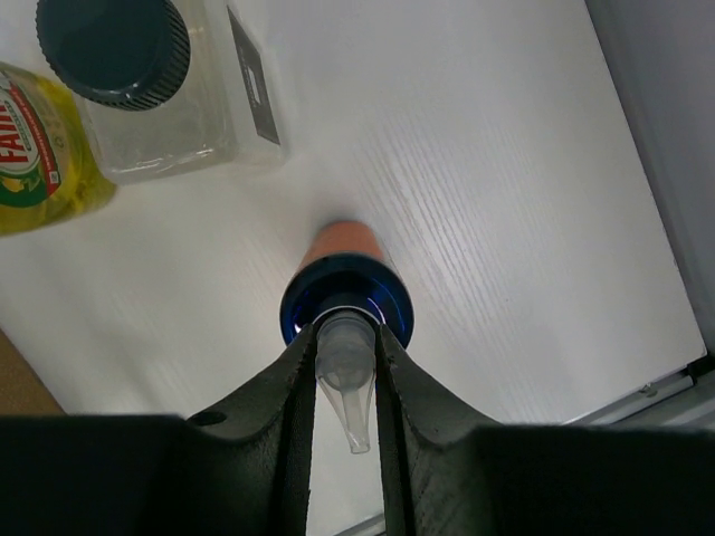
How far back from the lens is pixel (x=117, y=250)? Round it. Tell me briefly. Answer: 0.30 m from the camera.
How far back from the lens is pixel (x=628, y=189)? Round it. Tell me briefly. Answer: 0.31 m from the camera.
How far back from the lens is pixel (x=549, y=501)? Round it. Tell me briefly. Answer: 0.03 m from the camera.
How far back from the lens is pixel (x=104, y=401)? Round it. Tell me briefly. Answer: 0.32 m from the camera.
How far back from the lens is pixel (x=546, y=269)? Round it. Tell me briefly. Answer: 0.32 m from the camera.
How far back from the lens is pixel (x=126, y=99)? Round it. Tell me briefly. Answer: 0.12 m from the camera.
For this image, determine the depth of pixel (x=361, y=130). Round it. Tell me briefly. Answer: 0.29 m from the camera.
